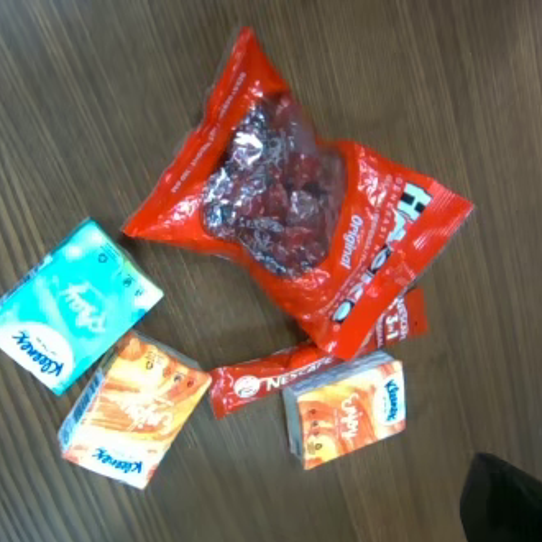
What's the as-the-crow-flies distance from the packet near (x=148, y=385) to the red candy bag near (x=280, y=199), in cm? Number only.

11.5

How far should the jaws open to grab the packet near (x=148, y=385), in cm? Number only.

5.4

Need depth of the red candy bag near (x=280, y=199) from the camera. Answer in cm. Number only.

26.4

